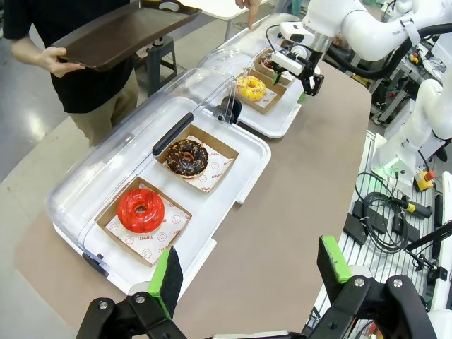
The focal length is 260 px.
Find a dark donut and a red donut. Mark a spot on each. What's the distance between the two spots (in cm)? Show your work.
Dark donut: at (187, 158), depth ≈ 55.1 cm
Red donut: at (140, 208), depth ≈ 47.6 cm
Gap in the image plane ≈ 13.1 cm
Depth gap = 55.1 - 47.6 = 7.5 cm
Distance = √(gap in the image plane² + depth gap²) = √(13.1² + 7.5²) = 15.1 cm
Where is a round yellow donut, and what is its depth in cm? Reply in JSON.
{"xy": [251, 88], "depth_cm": 70.7}
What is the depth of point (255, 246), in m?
0.510
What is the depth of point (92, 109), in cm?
78.0
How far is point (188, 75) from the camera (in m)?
0.491
